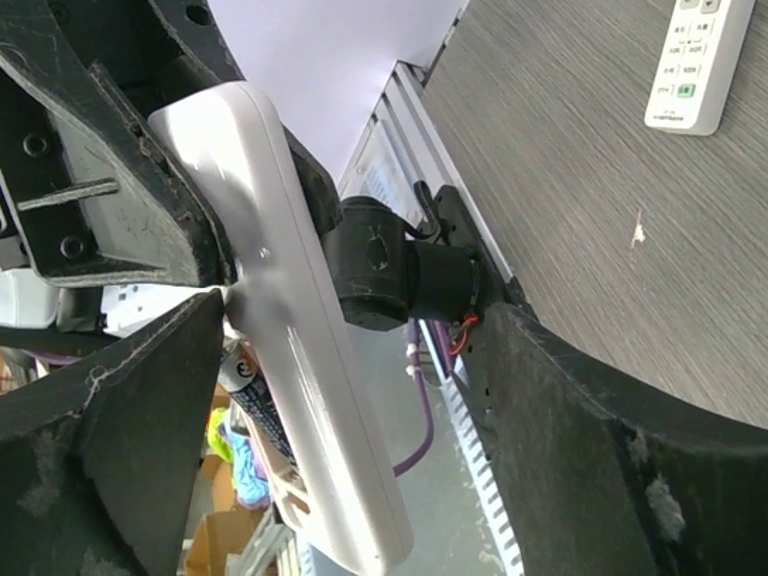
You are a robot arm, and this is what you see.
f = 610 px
Moving straight along its axis, the tool tip reaches the level of the remote control after 21 centimeters.
In camera coordinates, the dark battery has a depth of 15 centimeters.
For alignment with the remote control, the direction of travel is right.
The dark battery is positioned to the gripper's left.
